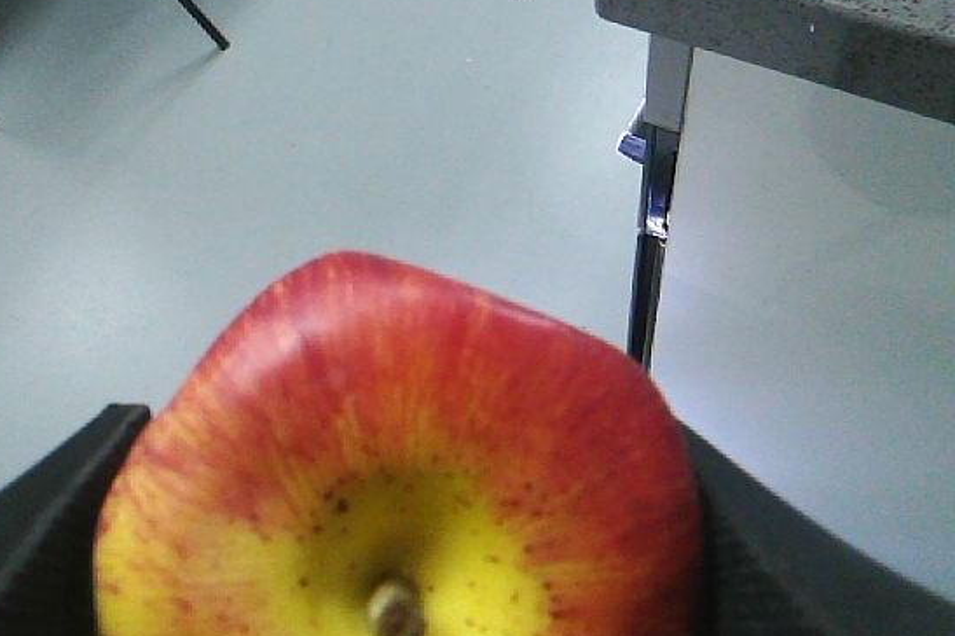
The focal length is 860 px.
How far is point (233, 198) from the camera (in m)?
1.35
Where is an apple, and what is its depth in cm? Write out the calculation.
Position in the image: (409, 490)
Endpoints: (117, 476), (693, 476)
Size in the image = 693 - 117 = 576 px
Real size: about 6.0 cm
Distance from the camera = focal length * real size / size in the image = 860 * 6.0 / 576 = 9.0 cm
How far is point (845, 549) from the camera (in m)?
0.08
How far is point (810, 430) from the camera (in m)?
0.60
